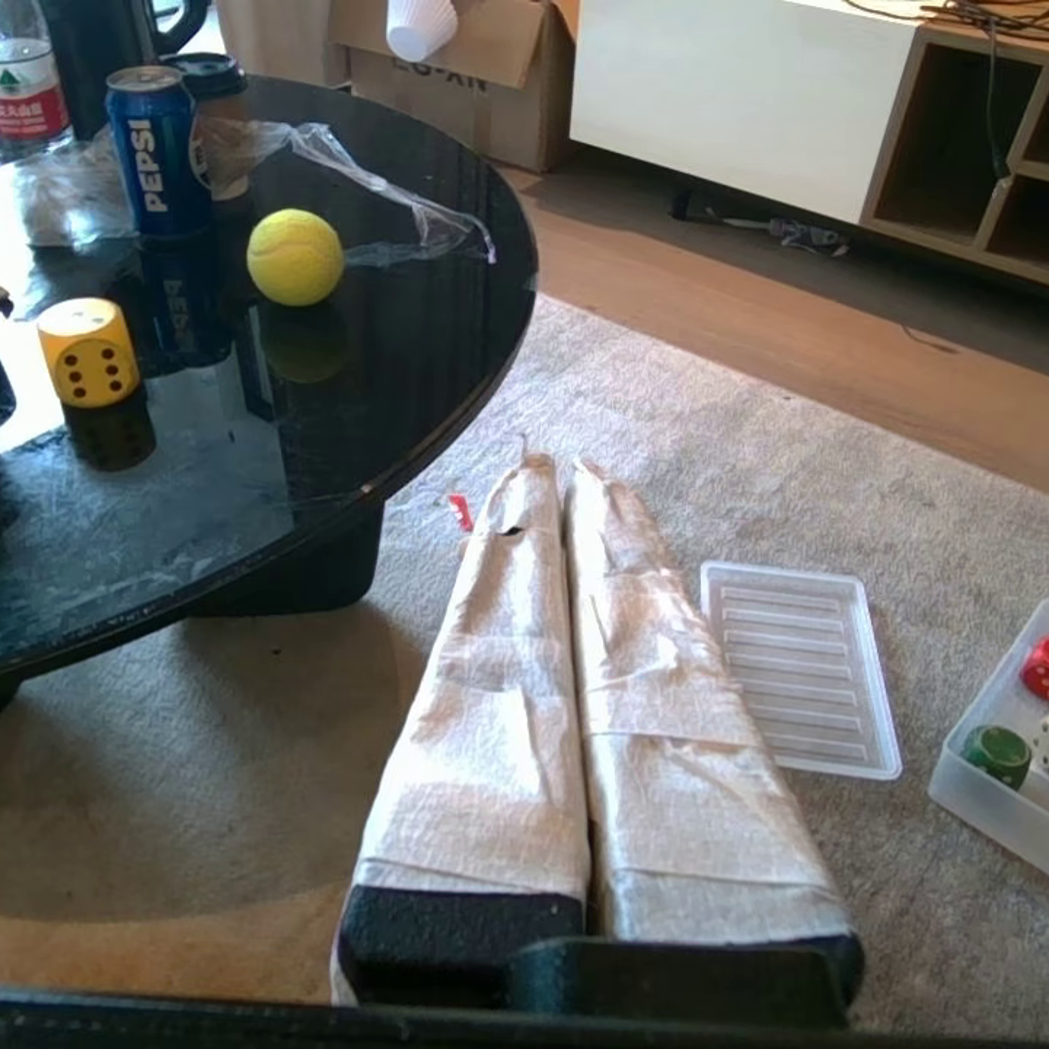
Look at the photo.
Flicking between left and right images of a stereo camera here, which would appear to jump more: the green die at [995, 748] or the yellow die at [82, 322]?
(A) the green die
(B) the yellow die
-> B
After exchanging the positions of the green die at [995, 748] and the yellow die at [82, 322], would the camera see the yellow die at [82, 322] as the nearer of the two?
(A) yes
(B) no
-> B
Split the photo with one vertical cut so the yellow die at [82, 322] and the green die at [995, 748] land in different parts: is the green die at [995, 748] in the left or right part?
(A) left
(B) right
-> B
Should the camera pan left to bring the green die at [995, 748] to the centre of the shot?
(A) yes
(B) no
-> B
